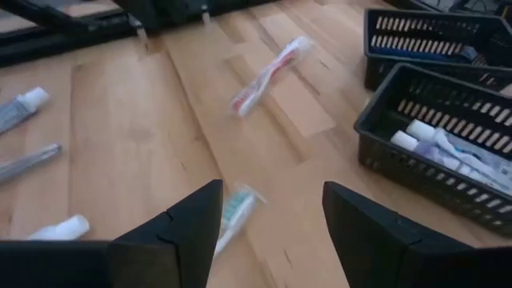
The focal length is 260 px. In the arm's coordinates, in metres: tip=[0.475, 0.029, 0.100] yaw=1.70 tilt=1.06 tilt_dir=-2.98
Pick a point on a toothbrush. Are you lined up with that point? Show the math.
Toothbrush: at (241, 205)
Where the gripper would land, going straight down: (277, 265)
Offset right in the image ≈ -0.028 m
Offset up in the image ≈ 0.043 m
Image right, in the arm's axes = (cos(yaw), sin(yaw)) = (cos(1.70), sin(1.70)) = (-0.129, 0.992)
Image up, in the arm's axes = (-sin(yaw), cos(yaw)) = (-0.992, -0.129)
Move = offset right × image right + offset up × image up = -0.028 × (-0.129, 0.992) + 0.043 × (-0.992, -0.129) = (-0.039, -0.033) m
Target = tip + move = (0.475, 0.029) + (-0.039, -0.033) = (0.436, -0.004) m
Length of the move = √((-0.039)² + (-0.033)²) = 0.051 m
Lined up (within 0.02 m)? 0.051 ≥ 0.02, so no
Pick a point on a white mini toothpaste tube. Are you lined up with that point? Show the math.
White mini toothpaste tube: at (20, 108)
Where the gripper would land, going straight down: (277, 265)
Offset right in the image ≈ -0.287 m
Offset up in the image ≈ 0.167 m
Image right, in the arm's axes = (cos(yaw), sin(yaw)) = (cos(1.70), sin(1.70)) = (-0.129, 0.992)
Image up, in the arm's axes = (-sin(yaw), cos(yaw)) = (-0.992, -0.129)
Move = offset right × image right + offset up × image up = -0.287 × (-0.129, 0.992) + 0.167 × (-0.992, -0.129) = (-0.129, -0.306) m
Target = tip + move = (0.475, 0.029) + (-0.129, -0.306) = (0.346, -0.277) m
Length of the move = √((-0.129)² + (-0.306)²) = 0.332 m
Lined up (within 0.02 m)? 0.332 ≥ 0.02, so no
